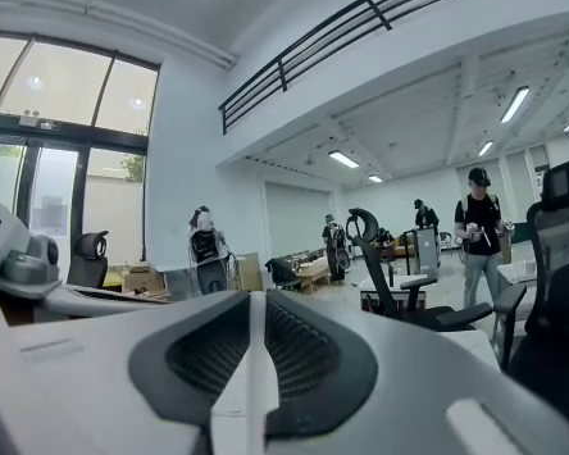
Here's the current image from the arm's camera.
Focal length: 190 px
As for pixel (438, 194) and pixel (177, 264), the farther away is pixel (438, 194).
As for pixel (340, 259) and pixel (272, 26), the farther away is pixel (340, 259).
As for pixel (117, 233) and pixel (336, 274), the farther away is pixel (336, 274).
